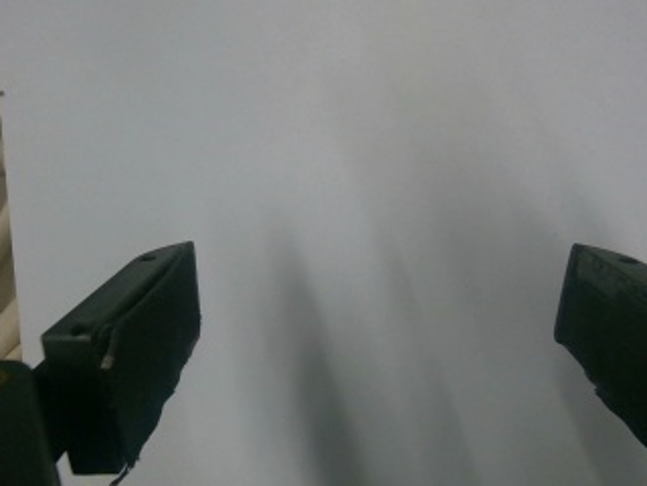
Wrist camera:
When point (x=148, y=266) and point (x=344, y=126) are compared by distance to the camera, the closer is point (x=148, y=266).
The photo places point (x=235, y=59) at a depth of 6.9 inches.
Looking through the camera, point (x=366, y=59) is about 6.8 inches away.
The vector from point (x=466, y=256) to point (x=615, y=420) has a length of 2.6 inches.
